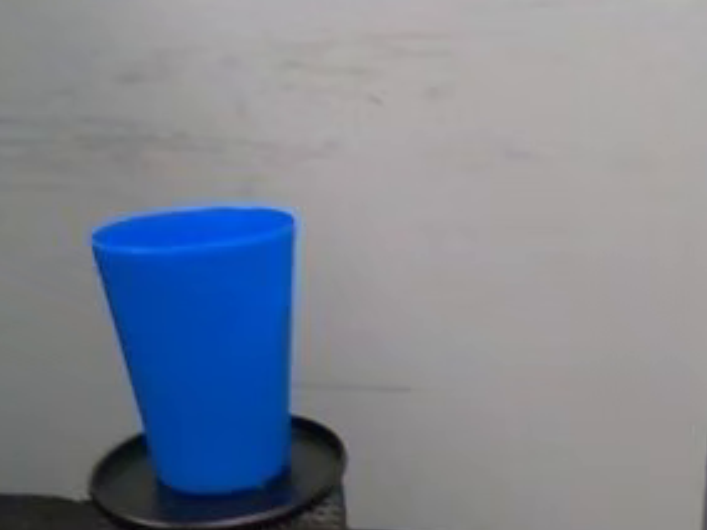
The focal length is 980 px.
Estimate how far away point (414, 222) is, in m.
0.720
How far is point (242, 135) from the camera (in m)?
0.728
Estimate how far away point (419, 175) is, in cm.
70.7
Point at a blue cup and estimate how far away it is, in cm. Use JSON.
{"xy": [197, 279], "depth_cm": 27.5}
